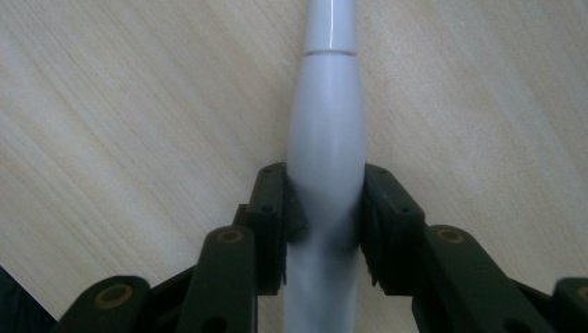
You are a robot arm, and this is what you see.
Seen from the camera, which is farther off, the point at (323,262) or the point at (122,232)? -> the point at (122,232)
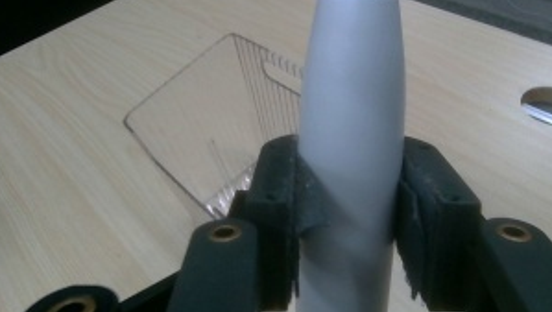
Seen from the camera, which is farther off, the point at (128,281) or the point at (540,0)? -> the point at (540,0)
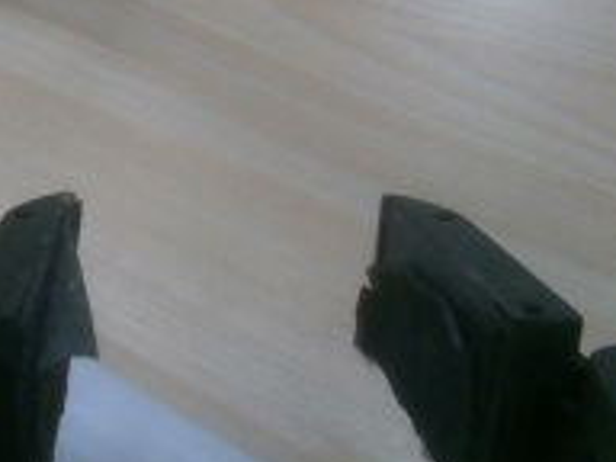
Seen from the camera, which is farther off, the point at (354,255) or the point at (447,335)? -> the point at (354,255)
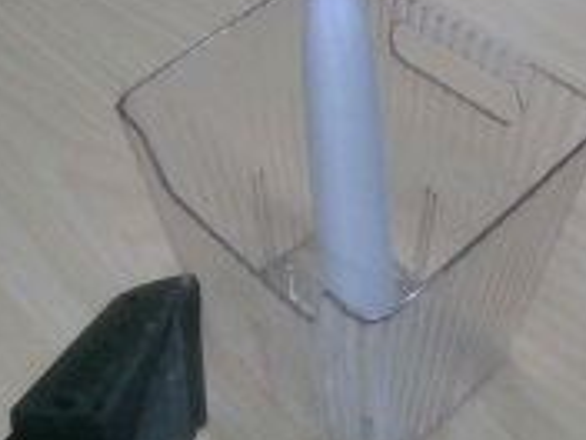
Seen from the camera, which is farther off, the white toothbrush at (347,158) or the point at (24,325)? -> the point at (24,325)
